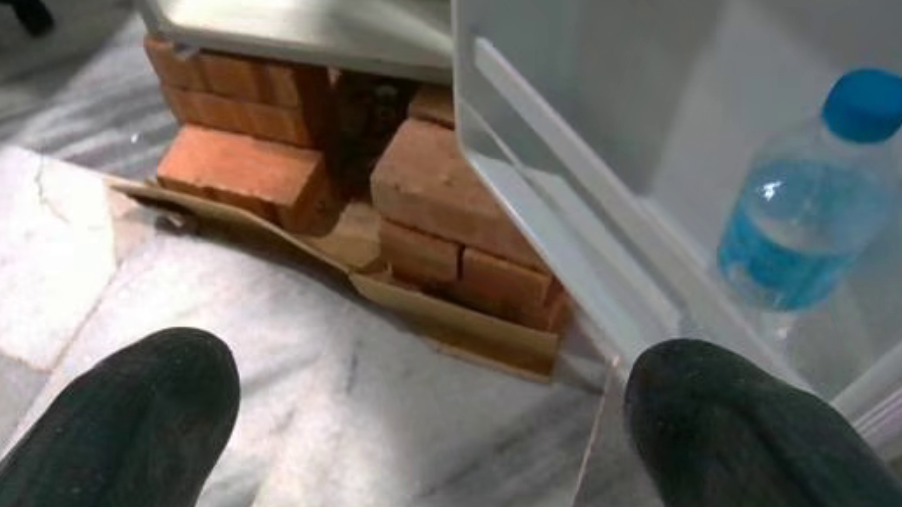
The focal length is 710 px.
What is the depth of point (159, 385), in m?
0.080
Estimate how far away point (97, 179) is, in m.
1.012
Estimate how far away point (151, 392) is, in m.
0.077
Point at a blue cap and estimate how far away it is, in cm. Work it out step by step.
Pixel: (869, 107)
Opposite edges: (836, 85), (901, 126)
Apparent span = √((901 − 836)² + (126 − 85)²) = 77 px
Physical span ≈ 3.0 cm
Distance = focal length × physical span ÷ apparent span = 710 × 3.0 ÷ 77 = 27.7 cm
